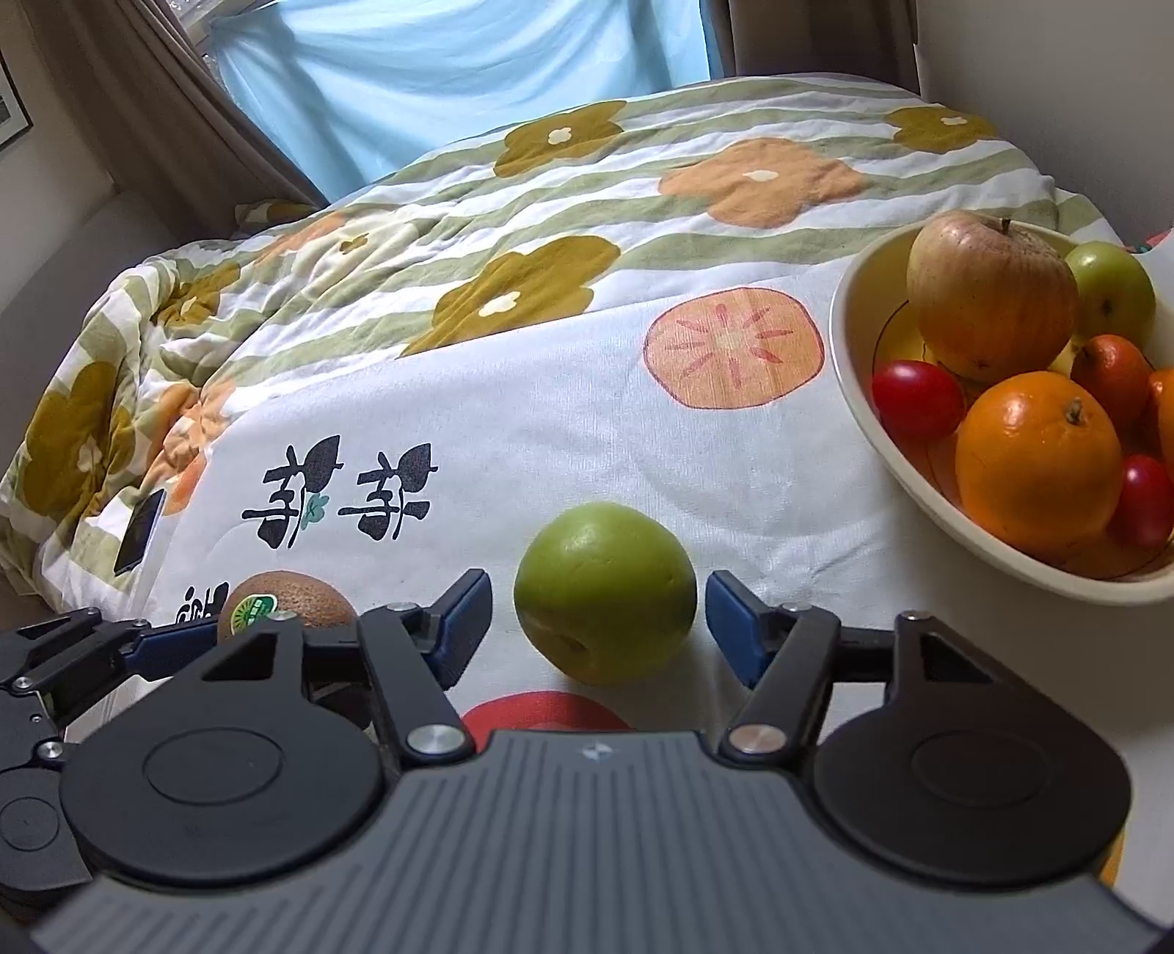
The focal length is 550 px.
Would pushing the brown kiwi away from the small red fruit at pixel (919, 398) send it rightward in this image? No
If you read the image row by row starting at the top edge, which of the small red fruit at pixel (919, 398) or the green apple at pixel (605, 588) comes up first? The small red fruit
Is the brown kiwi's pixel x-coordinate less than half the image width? Yes
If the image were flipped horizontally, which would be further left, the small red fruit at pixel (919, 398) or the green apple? The small red fruit
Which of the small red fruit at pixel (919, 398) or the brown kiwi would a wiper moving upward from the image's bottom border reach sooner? The brown kiwi
